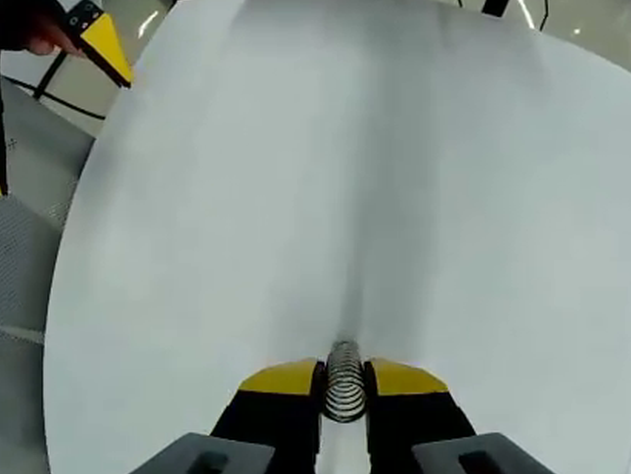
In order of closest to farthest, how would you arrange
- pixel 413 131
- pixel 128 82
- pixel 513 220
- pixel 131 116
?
pixel 128 82 → pixel 513 220 → pixel 413 131 → pixel 131 116

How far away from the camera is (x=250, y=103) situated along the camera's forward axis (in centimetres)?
25.9

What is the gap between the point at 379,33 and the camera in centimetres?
27.8

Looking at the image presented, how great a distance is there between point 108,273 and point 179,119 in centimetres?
14.6

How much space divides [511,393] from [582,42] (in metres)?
2.268

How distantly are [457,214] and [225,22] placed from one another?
31.4 cm

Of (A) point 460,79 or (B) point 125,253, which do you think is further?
(A) point 460,79

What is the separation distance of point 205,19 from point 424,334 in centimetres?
39.1

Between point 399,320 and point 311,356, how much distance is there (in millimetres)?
62

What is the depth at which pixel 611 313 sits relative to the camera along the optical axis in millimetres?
188

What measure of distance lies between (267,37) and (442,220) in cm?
24.6

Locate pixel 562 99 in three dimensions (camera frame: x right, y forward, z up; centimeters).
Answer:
(26.0, 24.8, 14.4)

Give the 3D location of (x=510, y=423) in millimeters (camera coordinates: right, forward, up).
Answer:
(138, 177, -139)

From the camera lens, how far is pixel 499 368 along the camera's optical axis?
19.0cm

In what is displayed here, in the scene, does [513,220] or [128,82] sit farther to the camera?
[513,220]

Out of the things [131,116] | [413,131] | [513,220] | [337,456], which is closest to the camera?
[337,456]

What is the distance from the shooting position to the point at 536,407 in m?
0.178

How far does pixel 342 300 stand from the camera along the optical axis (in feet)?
0.693

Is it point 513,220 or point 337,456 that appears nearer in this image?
point 337,456

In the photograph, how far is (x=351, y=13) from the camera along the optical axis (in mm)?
289

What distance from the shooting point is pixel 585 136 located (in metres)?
0.235

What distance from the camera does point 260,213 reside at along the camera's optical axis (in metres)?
0.231

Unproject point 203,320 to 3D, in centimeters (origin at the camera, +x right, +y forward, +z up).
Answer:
(-7.8, 21.3, -5.9)
